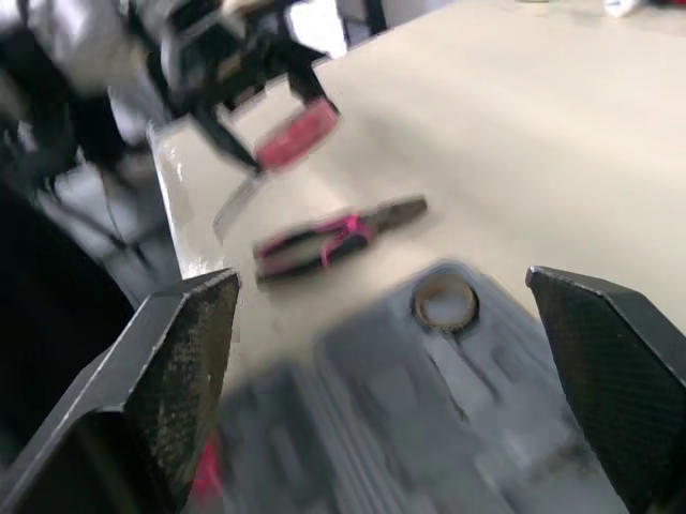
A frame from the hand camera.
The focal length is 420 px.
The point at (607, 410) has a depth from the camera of 7.1 centimetres.
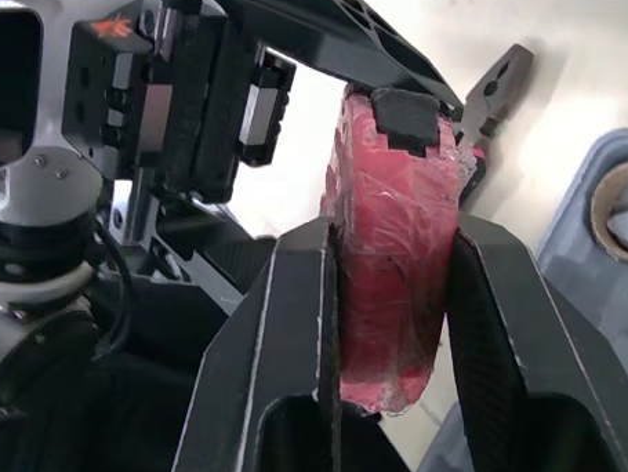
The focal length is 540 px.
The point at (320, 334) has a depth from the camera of 6.4 centimetres.
